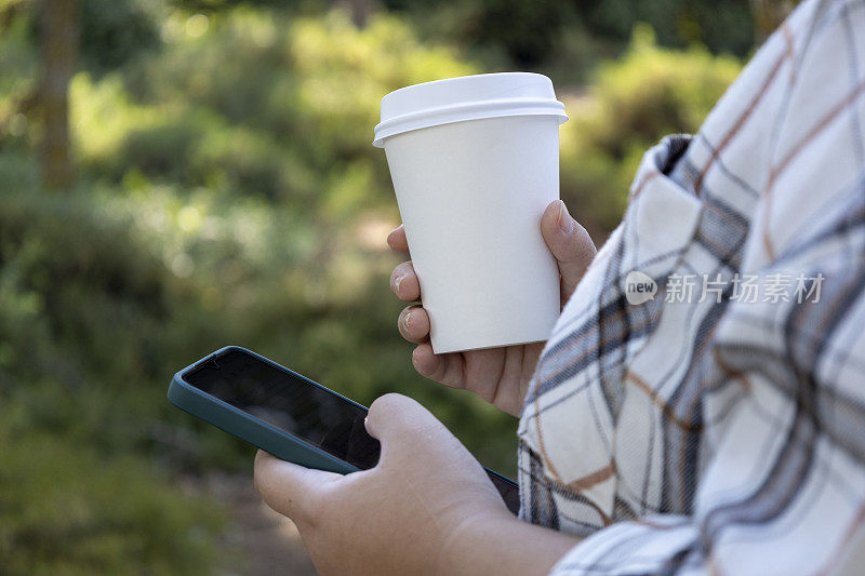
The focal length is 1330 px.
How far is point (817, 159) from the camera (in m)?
0.40
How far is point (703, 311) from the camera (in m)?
0.42
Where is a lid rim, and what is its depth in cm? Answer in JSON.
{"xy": [465, 114], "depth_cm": 59.0}
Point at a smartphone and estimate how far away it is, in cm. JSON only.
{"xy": [288, 414], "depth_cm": 55.4}
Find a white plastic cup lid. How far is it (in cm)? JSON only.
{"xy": [467, 101], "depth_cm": 59.0}
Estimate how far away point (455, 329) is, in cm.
62.7
